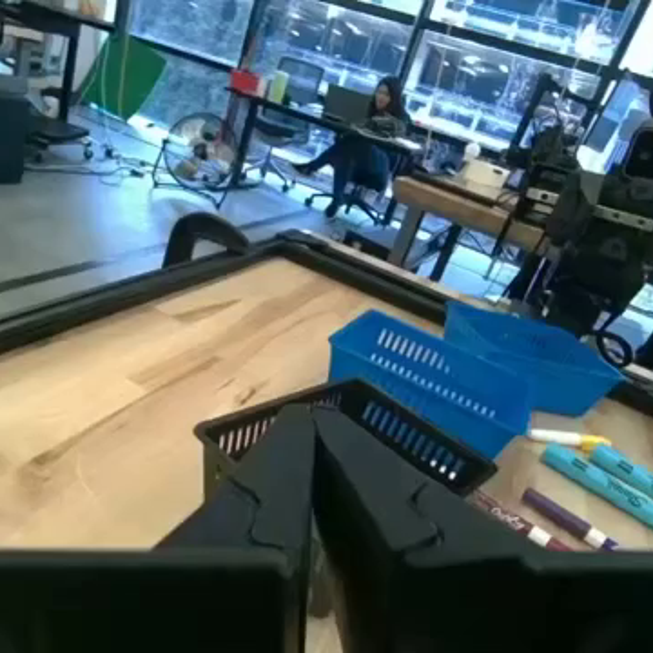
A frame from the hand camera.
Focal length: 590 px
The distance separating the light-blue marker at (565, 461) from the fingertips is 0.449 m.
